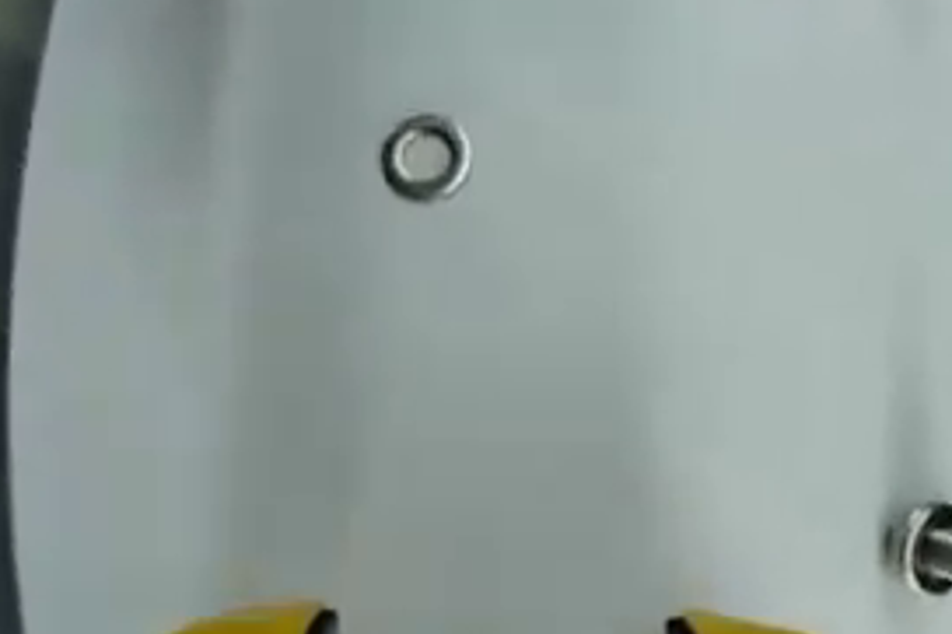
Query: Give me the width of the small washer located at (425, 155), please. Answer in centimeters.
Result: around 1.9 centimeters
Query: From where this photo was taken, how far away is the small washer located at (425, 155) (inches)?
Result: around 6.3 inches
